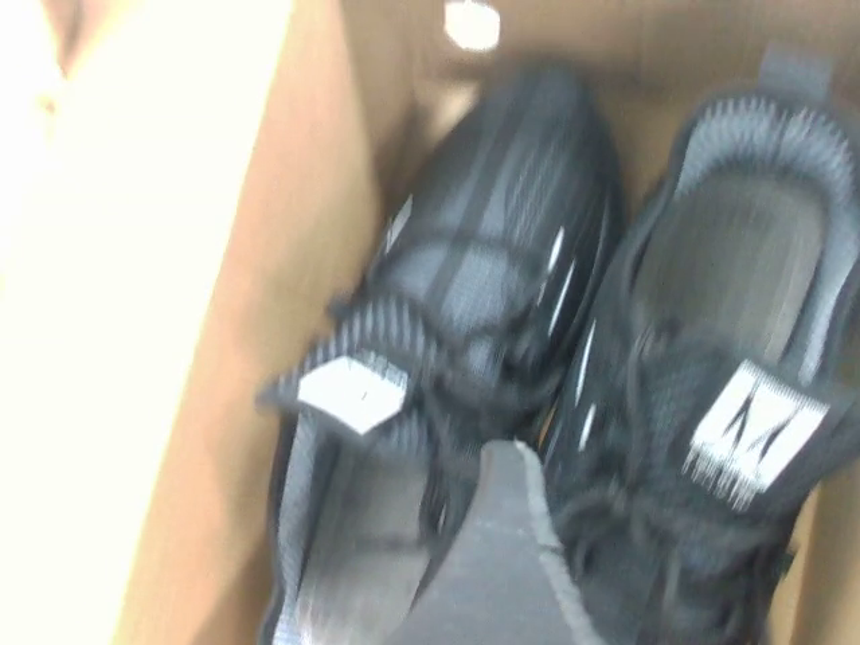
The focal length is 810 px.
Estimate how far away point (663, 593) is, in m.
0.265
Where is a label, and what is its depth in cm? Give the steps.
Location: (363, 393)
Endpoints: (319, 367), (398, 410)
Size in the image = √((398 − 319)² + (410 − 367)²) = 90 px
Real size ≈ 2.9 cm
Depth = focal length × real size / size in the image = 810 × 2.9 / 90 = 26.1 cm
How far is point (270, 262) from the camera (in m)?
0.298
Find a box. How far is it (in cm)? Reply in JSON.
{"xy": [237, 144], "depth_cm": 28.1}
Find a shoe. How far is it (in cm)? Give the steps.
Location: (449, 350)
Endpoints: (275, 585), (604, 128)
Size in the image = √((604 − 275)² + (585 − 128)²) = 563 px
Real size ≈ 22.1 cm
Depth = focal length × real size / size in the image = 810 × 22.1 / 563 = 31.8 cm
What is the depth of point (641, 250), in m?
0.282
